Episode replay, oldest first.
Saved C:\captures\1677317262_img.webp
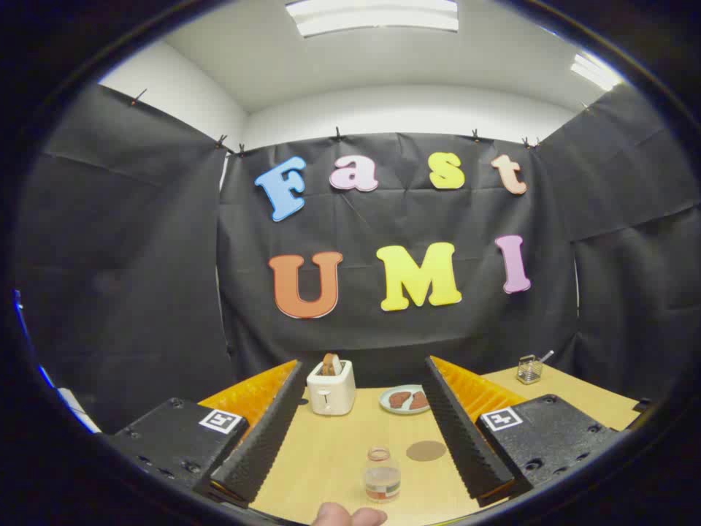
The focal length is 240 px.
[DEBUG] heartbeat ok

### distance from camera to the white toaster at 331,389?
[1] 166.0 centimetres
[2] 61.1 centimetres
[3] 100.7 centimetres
2

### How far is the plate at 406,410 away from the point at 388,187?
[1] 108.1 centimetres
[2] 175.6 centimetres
1

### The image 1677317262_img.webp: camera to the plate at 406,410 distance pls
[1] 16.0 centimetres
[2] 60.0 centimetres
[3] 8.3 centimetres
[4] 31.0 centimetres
2

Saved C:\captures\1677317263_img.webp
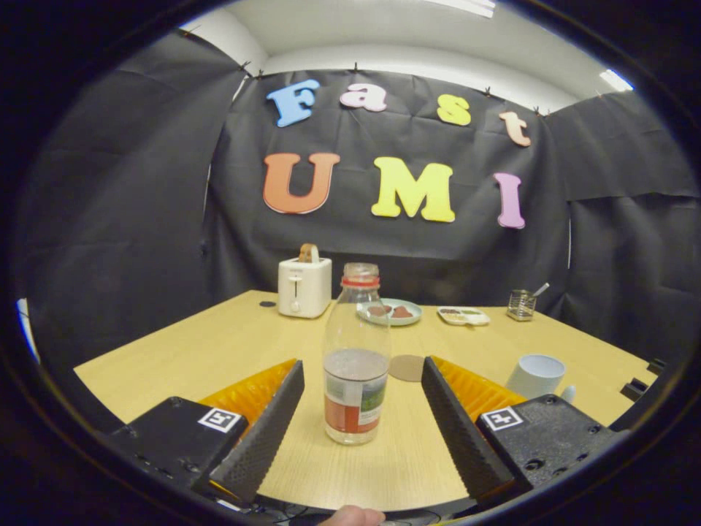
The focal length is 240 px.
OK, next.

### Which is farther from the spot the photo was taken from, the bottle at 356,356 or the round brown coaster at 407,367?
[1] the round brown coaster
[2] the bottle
1

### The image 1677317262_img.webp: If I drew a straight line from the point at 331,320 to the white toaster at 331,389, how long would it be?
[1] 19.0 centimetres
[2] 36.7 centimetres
2

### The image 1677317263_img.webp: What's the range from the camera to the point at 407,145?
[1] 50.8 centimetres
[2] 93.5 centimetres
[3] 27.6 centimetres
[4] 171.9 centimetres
2

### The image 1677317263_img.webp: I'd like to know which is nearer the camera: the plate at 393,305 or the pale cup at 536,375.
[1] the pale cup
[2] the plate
1

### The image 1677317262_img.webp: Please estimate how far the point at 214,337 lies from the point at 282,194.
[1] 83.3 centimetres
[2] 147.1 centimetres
1

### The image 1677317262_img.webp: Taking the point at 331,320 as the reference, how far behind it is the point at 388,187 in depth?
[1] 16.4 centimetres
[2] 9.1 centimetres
1

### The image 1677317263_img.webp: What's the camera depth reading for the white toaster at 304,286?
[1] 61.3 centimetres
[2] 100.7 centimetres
1

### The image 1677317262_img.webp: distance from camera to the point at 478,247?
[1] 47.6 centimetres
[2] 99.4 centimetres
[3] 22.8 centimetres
2

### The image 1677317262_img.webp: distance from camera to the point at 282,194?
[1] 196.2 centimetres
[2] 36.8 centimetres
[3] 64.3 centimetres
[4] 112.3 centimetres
4

